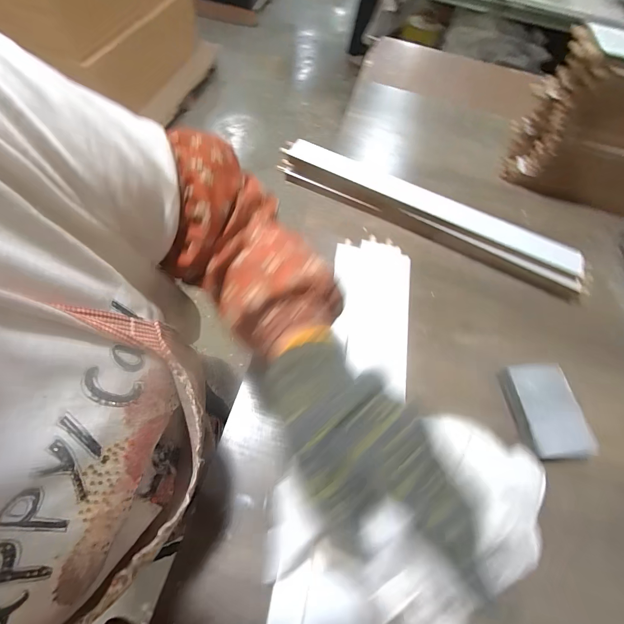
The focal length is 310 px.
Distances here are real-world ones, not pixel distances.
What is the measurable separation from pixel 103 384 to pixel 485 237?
0.487 m

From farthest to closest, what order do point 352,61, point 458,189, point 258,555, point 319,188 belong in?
point 352,61
point 458,189
point 319,188
point 258,555

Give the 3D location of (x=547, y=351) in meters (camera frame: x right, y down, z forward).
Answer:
(0.312, 0.053, 0.417)

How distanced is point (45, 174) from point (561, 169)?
0.676 meters

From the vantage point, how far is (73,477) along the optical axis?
0.168 m

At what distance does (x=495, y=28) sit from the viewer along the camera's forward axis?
1391 millimetres

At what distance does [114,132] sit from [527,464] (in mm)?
417

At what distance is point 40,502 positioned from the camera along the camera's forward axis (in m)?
0.157

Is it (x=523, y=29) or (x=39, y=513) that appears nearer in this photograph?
(x=39, y=513)

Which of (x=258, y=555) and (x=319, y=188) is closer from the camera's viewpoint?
(x=258, y=555)

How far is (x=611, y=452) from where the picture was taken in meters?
0.362

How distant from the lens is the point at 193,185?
0.219m

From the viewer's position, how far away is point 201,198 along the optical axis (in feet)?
0.718

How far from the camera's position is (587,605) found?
29.4 centimetres

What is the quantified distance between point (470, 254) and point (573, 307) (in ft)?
0.532

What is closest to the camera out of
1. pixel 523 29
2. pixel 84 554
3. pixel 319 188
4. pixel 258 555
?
pixel 84 554

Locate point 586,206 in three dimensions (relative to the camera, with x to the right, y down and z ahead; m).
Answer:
(0.492, -0.189, 0.564)

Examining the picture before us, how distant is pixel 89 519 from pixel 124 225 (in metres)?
0.172

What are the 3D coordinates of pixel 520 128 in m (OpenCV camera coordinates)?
(0.373, -0.329, 0.563)

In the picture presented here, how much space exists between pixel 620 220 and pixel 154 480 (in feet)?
2.623

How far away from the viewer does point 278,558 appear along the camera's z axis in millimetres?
222

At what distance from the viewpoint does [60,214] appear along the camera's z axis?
0.160 m

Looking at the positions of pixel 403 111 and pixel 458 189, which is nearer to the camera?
pixel 458 189
